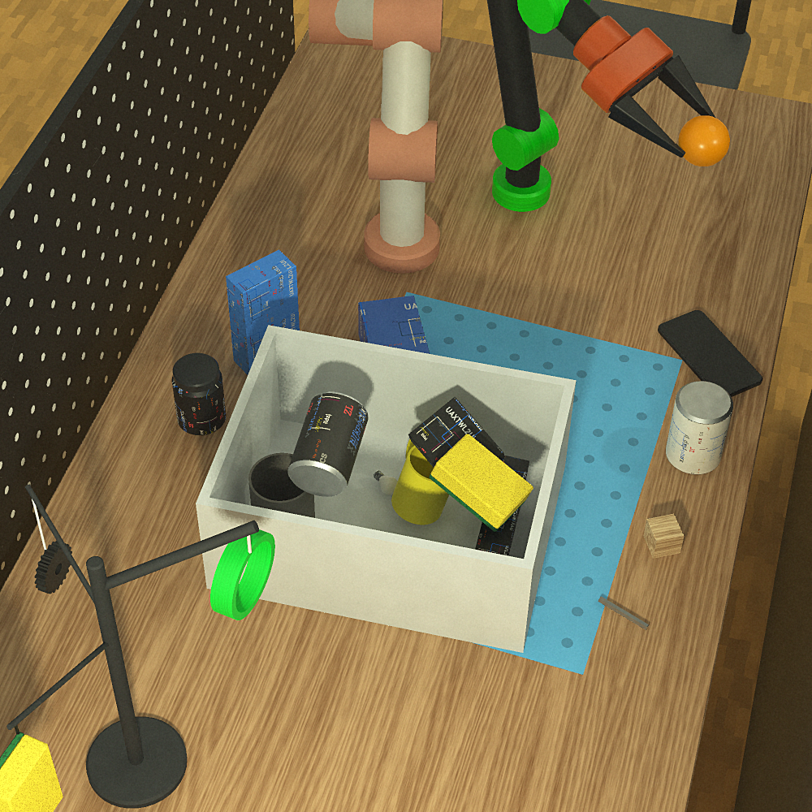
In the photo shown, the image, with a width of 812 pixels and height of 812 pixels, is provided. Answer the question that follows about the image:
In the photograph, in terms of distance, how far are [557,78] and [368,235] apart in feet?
1.714

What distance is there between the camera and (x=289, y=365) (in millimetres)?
2201

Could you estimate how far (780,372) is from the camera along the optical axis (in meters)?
3.405

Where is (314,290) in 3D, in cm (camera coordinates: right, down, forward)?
(-13.3, -16.8, 245.7)

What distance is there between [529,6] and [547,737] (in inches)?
38.21

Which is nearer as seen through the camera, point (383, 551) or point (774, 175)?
point (383, 551)

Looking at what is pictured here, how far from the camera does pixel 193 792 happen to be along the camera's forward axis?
1.917 metres

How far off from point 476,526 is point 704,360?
0.437 meters

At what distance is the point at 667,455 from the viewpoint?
7.373ft

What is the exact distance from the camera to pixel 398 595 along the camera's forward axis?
6.624ft

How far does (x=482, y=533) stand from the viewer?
2048mm

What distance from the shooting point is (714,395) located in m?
2.182

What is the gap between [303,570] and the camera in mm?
2026

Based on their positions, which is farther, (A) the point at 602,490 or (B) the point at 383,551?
(A) the point at 602,490

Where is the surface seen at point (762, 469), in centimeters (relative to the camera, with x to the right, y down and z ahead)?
(68.1, 12.2, 323.5)

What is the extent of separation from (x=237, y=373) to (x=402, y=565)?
19.56 inches

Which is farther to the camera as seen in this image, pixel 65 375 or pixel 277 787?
pixel 65 375
